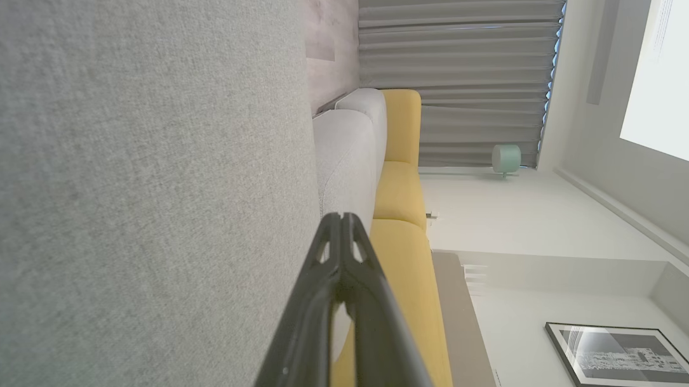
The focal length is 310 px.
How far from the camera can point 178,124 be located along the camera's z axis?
0.147m

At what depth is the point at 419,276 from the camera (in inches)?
51.26

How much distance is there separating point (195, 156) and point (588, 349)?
83.11 inches

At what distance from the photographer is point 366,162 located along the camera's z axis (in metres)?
1.147

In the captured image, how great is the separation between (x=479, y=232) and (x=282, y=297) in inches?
88.10

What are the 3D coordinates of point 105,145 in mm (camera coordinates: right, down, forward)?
(-89, -18, 112)

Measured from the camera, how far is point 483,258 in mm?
2017

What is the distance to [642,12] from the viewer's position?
2.426 meters

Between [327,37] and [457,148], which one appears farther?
[457,148]

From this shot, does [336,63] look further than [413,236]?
Yes

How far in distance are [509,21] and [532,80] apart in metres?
0.665

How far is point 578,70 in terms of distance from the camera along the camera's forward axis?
3.169m

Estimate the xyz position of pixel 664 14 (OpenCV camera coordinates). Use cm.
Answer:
(242.1, -135.5, 224.2)

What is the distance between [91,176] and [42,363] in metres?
0.064

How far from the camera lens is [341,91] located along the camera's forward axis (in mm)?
2491

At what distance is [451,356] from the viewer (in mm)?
1276

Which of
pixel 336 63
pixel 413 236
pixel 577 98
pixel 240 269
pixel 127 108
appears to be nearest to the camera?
pixel 127 108

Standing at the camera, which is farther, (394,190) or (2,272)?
(394,190)

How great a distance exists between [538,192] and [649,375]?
6.049 ft

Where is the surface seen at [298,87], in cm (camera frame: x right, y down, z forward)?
(-4.8, -11.1, 32.3)

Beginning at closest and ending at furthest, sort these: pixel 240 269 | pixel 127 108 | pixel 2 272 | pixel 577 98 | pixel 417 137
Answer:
pixel 2 272, pixel 127 108, pixel 240 269, pixel 417 137, pixel 577 98

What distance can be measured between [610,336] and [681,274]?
62.3 centimetres

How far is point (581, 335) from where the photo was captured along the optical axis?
164.8 cm
